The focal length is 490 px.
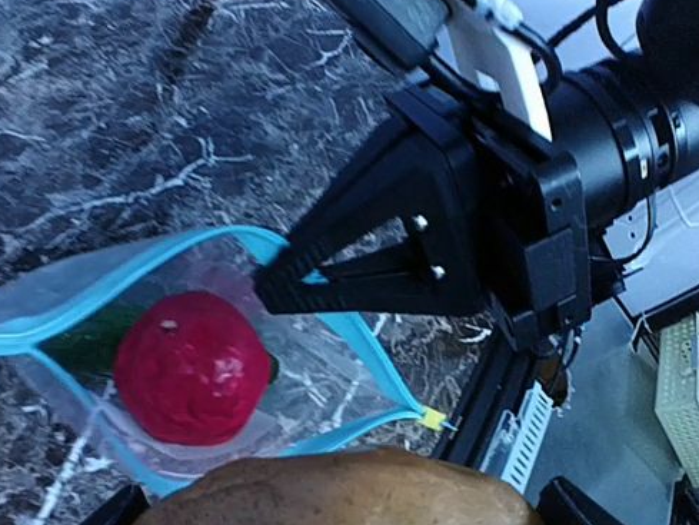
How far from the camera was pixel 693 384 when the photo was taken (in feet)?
2.042

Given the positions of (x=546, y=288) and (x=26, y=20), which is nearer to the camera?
(x=546, y=288)

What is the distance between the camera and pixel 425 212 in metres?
0.149

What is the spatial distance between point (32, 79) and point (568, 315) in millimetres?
441

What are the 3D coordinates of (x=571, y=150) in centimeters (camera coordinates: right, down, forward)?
(7.2, -3.6, 14.6)

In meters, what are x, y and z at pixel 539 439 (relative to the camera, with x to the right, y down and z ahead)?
(0.217, 0.201, 0.506)

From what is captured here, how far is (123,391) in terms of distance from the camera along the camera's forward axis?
21.5cm

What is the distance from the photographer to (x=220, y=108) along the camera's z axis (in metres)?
0.460

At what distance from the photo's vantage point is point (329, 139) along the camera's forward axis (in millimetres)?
532

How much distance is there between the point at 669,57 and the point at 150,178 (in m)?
0.372

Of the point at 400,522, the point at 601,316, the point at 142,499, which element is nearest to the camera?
the point at 400,522

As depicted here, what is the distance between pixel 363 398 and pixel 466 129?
29.8 centimetres

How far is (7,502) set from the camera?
0.220 meters

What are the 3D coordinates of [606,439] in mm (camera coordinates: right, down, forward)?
(357, 245, 586)

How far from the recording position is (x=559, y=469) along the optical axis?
19.87 inches

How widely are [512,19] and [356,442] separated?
1.111ft

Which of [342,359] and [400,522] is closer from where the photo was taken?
[400,522]

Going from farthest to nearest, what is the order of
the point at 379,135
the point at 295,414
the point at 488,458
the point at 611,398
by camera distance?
the point at 611,398
the point at 488,458
the point at 295,414
the point at 379,135

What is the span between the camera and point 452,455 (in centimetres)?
42.9

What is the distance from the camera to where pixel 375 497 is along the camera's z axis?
7.0 centimetres

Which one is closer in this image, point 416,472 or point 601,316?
point 416,472

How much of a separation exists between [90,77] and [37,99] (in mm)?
58

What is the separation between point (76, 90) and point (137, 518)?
0.410 meters
